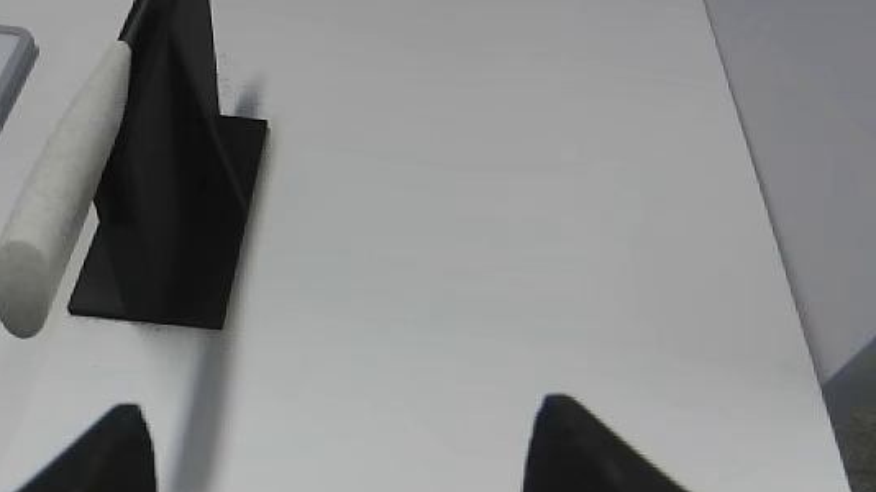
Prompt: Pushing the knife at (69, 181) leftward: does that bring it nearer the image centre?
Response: no

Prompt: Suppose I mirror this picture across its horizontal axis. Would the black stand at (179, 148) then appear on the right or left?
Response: left

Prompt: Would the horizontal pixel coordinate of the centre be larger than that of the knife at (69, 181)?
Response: yes

